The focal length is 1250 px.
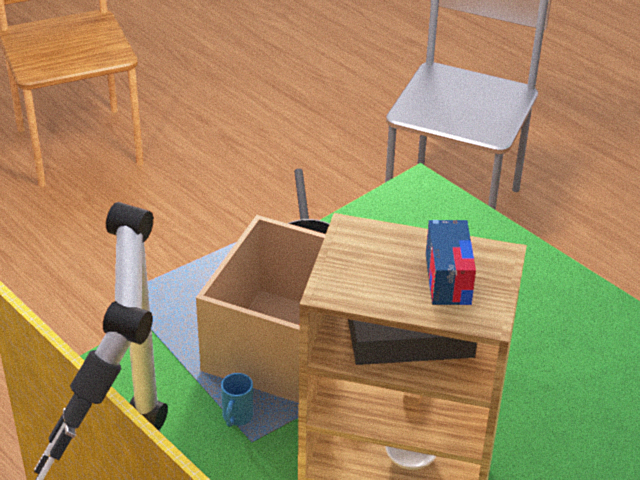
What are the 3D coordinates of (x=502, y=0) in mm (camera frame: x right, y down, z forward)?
(622, -817, 4262)

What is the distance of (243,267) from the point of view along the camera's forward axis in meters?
2.804

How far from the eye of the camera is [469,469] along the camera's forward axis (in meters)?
2.356

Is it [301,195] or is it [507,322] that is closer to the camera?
[507,322]

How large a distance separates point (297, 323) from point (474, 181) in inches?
80.16

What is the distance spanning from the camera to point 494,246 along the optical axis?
2.171 metres

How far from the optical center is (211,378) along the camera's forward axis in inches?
107.82

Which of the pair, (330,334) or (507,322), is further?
(330,334)

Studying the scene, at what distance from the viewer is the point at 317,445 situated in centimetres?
239.4

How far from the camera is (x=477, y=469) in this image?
2356 millimetres

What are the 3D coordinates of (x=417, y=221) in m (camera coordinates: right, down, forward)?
(0.247, -0.047, 3.170)

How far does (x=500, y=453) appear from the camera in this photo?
2.595 metres

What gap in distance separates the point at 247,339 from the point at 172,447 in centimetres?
49.5

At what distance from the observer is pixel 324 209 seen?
15.135ft

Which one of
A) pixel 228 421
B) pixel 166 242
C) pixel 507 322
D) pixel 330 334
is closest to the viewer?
pixel 507 322

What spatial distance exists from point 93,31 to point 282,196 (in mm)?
936

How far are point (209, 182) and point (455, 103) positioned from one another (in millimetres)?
1001
